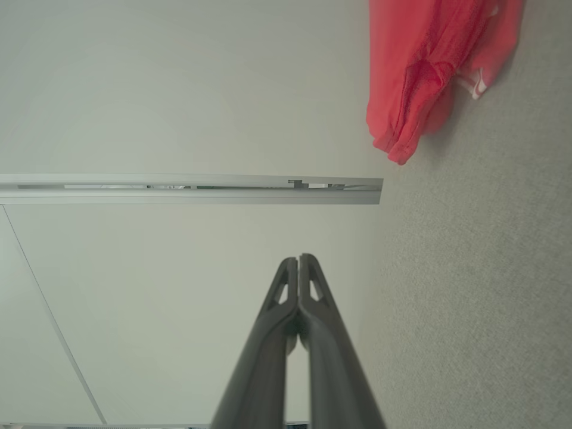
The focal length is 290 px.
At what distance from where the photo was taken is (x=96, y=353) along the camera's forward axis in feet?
3.001

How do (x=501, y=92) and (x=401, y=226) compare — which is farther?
(x=401, y=226)

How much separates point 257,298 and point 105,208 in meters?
0.466

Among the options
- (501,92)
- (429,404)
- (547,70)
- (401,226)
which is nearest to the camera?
(547,70)

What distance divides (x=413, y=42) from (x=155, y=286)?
33.31 inches

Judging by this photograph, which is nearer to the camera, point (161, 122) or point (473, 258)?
point (473, 258)

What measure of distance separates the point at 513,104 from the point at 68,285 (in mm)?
1058

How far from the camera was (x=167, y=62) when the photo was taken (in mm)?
679

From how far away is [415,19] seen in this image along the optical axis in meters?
0.228

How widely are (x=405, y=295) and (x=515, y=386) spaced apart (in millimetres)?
156

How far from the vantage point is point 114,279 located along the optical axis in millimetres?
841

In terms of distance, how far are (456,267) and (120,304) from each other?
92.3cm

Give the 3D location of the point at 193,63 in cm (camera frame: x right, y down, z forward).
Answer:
(-20.2, -33.1, 67.8)

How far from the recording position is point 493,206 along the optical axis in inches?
7.47

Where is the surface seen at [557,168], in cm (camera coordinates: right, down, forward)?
(14.2, -2.4, 14.7)

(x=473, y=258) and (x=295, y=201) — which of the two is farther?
(x=295, y=201)

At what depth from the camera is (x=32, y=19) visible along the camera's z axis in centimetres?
65.7

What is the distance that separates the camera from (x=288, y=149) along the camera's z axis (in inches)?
28.69

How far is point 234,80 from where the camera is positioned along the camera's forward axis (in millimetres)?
685

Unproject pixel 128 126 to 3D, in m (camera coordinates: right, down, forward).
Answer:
(-0.373, -0.207, 0.724)

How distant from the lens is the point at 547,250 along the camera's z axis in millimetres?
148

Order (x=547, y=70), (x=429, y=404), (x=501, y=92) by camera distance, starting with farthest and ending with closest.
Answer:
(x=429, y=404) → (x=501, y=92) → (x=547, y=70)

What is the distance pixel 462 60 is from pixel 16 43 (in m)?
0.898
